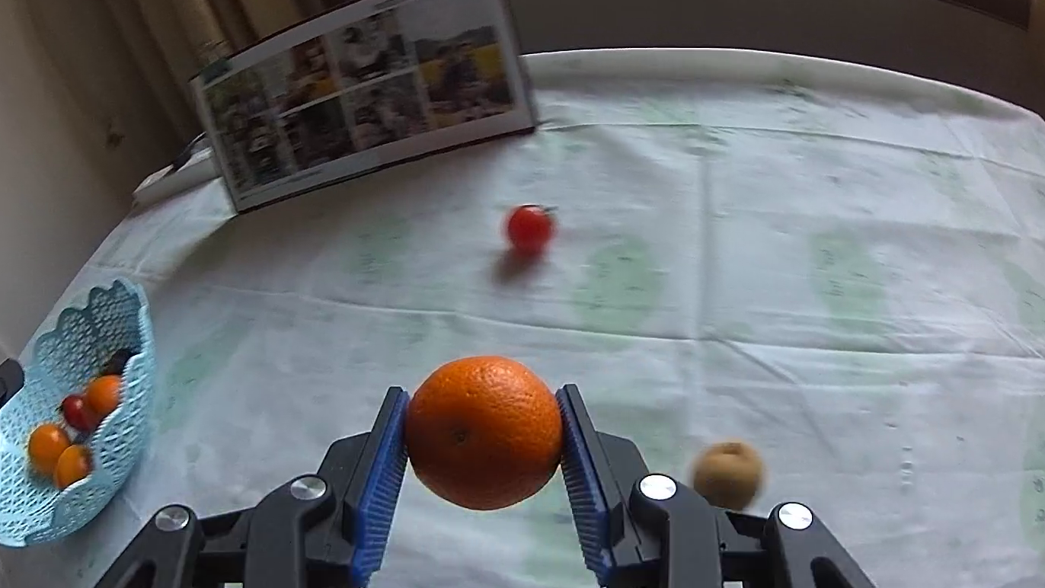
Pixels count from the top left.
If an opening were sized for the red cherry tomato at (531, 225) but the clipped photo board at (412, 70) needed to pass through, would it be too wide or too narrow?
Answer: too narrow
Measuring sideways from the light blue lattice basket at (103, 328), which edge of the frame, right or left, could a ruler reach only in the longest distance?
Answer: right
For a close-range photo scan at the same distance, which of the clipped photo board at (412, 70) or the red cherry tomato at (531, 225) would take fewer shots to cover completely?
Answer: the red cherry tomato
